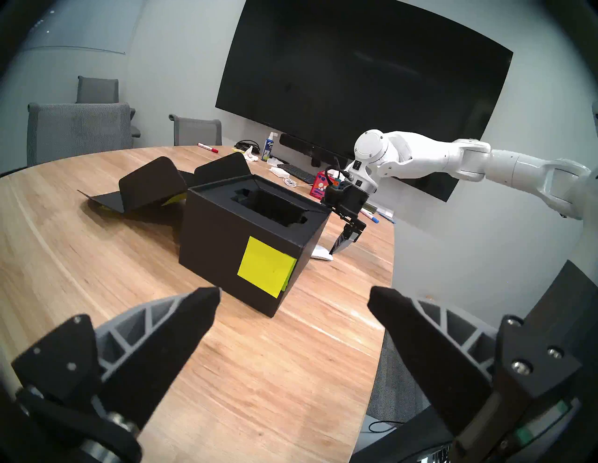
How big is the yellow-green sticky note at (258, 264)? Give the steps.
Actual span ≈ 8.1 cm
Opposite edges: (242, 256), (288, 279)
Apparent span = √((288 − 242)² + (279 − 256)²) = 51 px
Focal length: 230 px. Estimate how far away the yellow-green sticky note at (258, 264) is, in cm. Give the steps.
Depth = focal length × actual span ÷ apparent span = 230 × 8.1 ÷ 51 = 36.5 cm
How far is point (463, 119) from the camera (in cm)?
107.1
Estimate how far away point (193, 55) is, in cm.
157.7
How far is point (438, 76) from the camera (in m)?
1.06
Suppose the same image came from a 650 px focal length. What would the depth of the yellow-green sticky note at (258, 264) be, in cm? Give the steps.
Depth = focal length × actual span ÷ apparent span = 650 × 8.1 ÷ 51 = 103.2 cm
